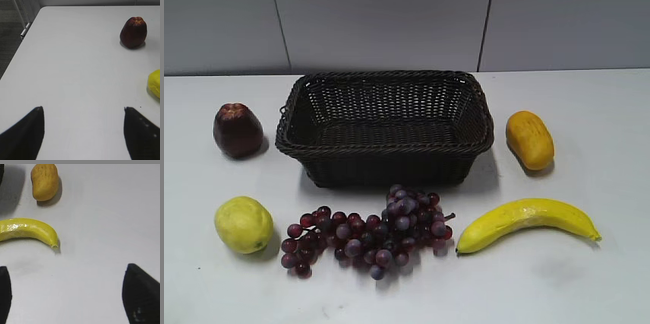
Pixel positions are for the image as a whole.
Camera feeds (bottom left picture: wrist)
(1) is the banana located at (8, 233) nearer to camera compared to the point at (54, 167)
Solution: yes
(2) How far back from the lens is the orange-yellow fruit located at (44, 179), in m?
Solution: 0.421 metres
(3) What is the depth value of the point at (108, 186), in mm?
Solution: 469 millimetres
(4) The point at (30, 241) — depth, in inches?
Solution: 15.3 inches
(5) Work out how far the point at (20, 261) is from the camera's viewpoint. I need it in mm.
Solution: 367 millimetres
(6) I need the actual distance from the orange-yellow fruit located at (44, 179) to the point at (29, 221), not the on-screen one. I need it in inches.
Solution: 4.0 inches
